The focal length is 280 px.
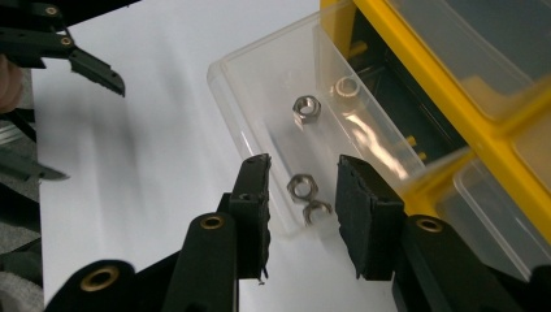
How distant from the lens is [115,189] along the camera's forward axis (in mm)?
266

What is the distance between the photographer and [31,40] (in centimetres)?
19.2

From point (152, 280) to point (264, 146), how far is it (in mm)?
207

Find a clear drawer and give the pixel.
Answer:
[286, 117]

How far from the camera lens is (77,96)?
0.316 metres

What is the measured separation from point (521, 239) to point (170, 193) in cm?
24.4

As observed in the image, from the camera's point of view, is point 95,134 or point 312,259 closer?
point 312,259

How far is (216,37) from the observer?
1.065 ft

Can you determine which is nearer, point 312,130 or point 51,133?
point 312,130

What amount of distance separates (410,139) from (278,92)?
11.3cm

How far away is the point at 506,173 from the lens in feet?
0.376

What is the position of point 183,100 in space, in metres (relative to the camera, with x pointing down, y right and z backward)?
(-0.059, -0.095, -0.296)

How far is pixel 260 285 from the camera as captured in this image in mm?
215

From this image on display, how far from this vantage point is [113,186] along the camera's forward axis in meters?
0.267

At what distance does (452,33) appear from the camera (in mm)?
123

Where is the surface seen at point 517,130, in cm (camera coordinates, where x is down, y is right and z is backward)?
(-1.0, 9.3, -10.7)

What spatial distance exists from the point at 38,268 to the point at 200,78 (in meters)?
0.295

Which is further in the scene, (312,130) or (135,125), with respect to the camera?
(135,125)
